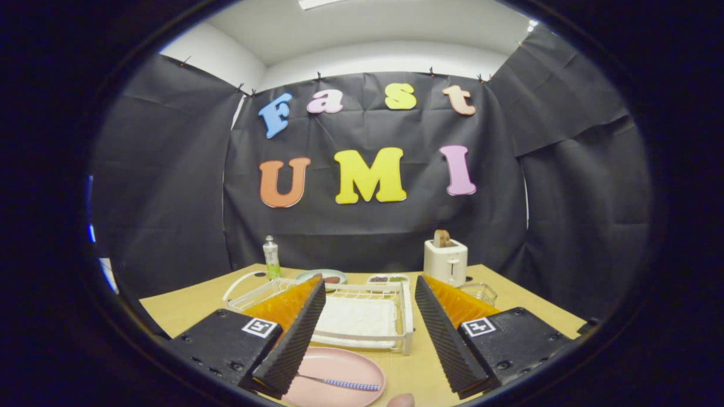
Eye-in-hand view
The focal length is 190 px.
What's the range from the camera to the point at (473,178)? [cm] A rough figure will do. 88 cm
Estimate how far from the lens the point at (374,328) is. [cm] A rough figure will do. 34 cm
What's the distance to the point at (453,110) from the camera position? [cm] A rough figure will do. 93 cm
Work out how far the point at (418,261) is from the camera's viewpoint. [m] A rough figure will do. 0.86 m
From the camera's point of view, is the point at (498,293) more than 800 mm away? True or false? false
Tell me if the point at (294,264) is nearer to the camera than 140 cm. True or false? true
